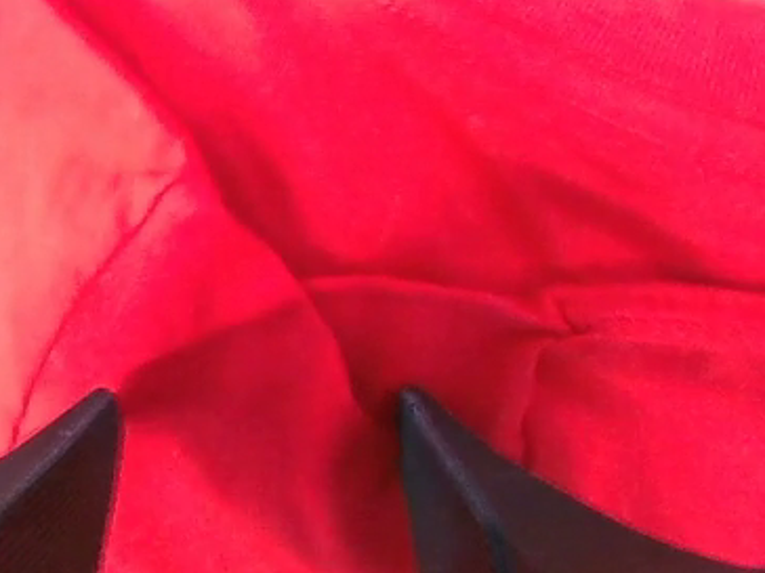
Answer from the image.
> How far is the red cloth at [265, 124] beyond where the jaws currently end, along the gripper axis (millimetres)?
34 mm.
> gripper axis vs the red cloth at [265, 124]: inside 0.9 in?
No.
